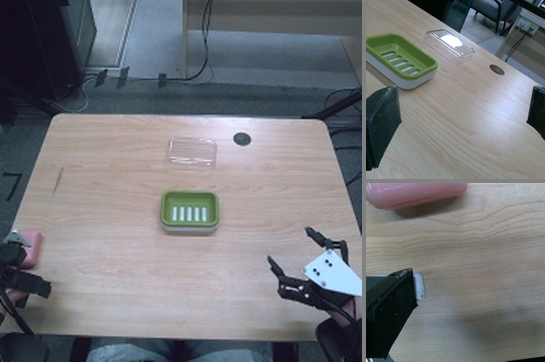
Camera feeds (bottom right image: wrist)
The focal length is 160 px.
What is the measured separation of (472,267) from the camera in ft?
0.379

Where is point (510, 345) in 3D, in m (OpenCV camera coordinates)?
(0.046, 0.061, 0.130)

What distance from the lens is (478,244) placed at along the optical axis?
0.363 feet

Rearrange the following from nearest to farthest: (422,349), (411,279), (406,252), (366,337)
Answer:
(366,337), (411,279), (406,252), (422,349)

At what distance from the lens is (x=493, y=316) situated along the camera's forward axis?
0.407ft

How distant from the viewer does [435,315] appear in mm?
129

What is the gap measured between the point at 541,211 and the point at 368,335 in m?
0.115

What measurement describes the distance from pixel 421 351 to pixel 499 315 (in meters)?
0.073

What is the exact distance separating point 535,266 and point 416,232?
0.086 meters

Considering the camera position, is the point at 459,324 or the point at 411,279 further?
the point at 459,324

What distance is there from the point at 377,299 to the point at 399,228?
62 millimetres

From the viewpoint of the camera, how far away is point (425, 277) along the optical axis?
0.121 m

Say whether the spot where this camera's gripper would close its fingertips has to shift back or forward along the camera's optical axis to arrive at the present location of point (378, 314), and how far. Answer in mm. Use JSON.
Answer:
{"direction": "back", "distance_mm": 45}

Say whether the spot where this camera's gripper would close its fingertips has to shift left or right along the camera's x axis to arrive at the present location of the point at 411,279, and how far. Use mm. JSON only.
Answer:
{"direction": "left", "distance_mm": 47}

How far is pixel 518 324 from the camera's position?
4.87 inches

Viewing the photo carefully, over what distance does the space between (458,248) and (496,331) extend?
0.073 metres

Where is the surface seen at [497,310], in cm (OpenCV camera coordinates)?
(3.3, 2.9, 12.2)

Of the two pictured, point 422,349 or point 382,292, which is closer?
point 382,292

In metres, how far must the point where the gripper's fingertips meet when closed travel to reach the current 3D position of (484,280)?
0.009

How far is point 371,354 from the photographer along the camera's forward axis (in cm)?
6.5

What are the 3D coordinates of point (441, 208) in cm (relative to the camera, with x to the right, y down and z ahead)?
(-0.9, -4.2, 10.7)

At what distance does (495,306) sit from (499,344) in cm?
3.5

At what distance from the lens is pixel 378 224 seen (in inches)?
4.50

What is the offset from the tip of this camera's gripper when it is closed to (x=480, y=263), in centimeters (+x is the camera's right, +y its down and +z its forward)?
(-0.5, -0.9, 0.4)

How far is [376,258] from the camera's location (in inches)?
4.78

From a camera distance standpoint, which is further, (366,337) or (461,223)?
(461,223)

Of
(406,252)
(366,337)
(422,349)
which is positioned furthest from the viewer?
(422,349)
